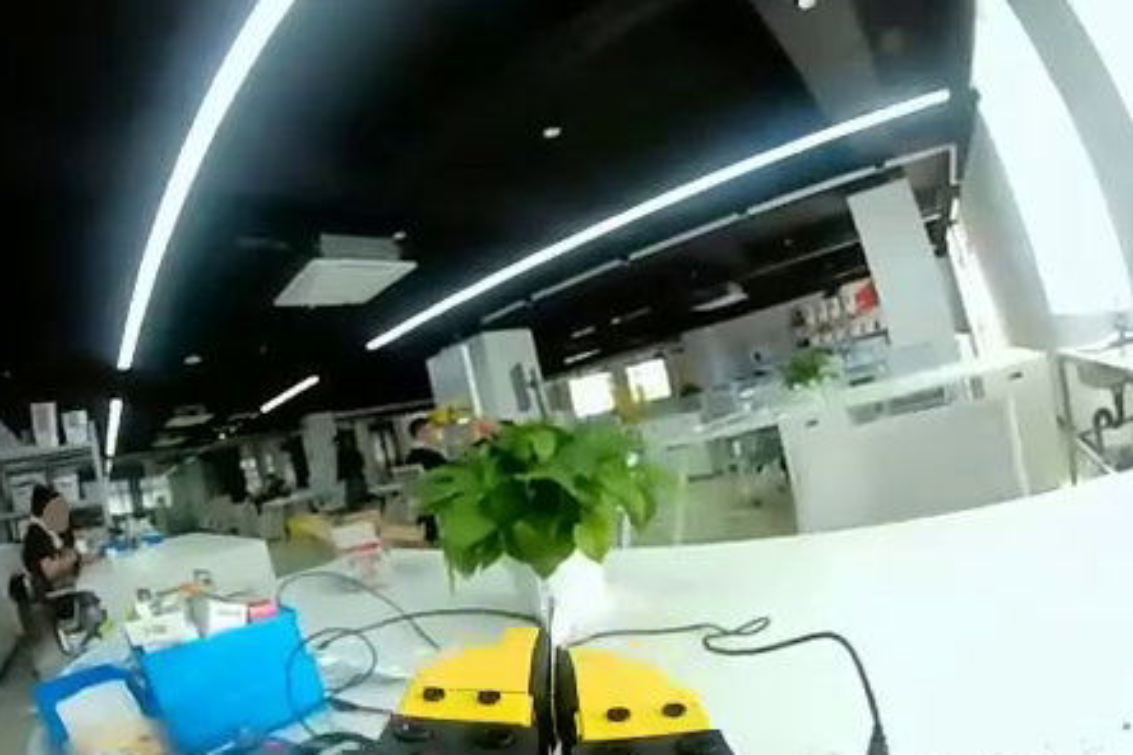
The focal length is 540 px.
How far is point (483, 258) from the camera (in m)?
4.487
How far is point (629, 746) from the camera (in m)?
0.064
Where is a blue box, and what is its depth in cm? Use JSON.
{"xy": [228, 674], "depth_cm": 45.1}
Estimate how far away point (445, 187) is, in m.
3.318
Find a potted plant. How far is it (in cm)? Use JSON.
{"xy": [542, 491], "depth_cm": 70.7}
